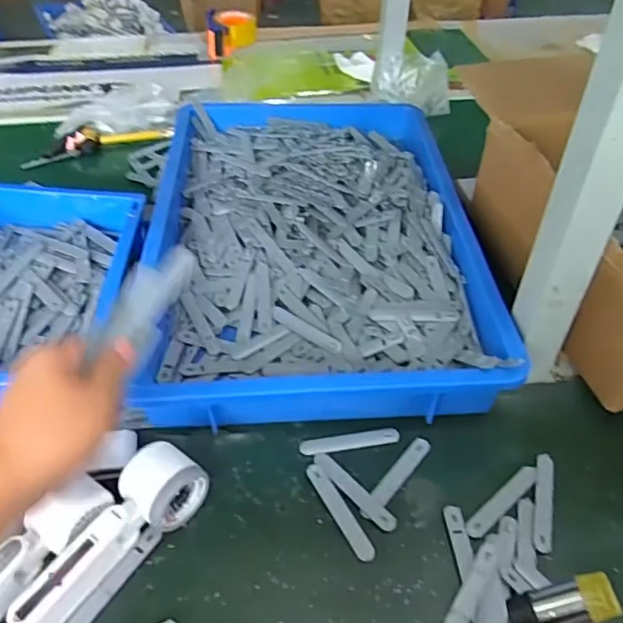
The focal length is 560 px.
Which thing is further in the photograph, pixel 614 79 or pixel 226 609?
pixel 226 609

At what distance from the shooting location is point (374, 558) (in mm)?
468

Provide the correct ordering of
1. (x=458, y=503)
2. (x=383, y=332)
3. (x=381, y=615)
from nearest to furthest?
(x=381, y=615) → (x=458, y=503) → (x=383, y=332)

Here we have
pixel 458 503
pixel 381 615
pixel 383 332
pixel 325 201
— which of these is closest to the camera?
pixel 381 615

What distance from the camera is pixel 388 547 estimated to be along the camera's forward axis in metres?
0.47

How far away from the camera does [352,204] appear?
0.73 m

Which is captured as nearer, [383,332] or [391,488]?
[391,488]

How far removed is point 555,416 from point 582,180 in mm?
255

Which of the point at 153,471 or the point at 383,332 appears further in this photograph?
the point at 383,332

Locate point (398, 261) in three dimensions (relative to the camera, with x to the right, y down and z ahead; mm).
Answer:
(103, -58, 661)

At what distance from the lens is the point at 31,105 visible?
1.06 meters

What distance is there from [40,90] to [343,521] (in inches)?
40.99

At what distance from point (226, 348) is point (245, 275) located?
0.317 feet

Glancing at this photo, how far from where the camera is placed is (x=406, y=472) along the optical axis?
1.701 feet

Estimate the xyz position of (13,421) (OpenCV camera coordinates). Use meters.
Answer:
(-0.179, 0.066, 0.338)

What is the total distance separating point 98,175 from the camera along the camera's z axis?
93.9 cm

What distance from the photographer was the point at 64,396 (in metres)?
0.36

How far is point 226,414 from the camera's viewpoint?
52.8 cm

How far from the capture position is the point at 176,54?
4.085 ft

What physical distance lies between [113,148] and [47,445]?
73.0cm

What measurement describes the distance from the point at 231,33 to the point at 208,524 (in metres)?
1.11

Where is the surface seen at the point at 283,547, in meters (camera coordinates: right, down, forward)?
(-0.024, 0.200, 0.478)

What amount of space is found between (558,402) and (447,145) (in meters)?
0.67
